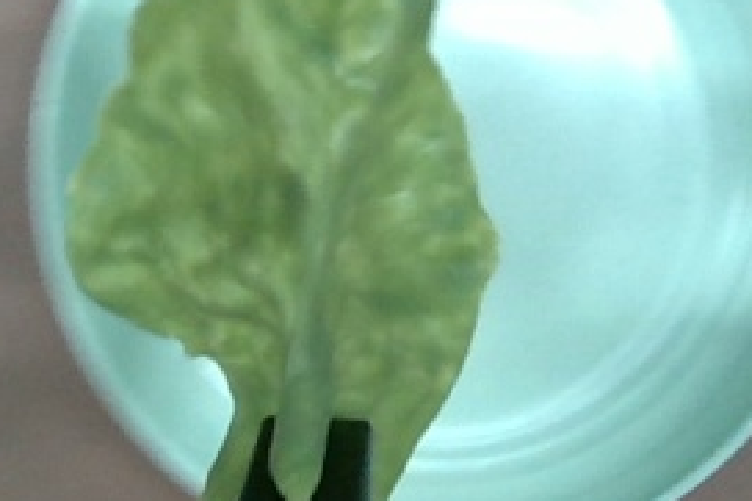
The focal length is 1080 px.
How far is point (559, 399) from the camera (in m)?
0.273
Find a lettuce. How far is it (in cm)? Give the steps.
Pixel: (294, 195)
Opposite edges: (71, 255), (476, 181)
Size in pixels = sqrt((476 - 71)^2 + (255 - 181)^2) = 412 px
True size: about 6.4 cm
Distance = focal length * true size / size in pixels = 1080 * 6.4 / 412 = 16.8 cm
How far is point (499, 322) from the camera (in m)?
0.270
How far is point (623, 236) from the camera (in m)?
0.276
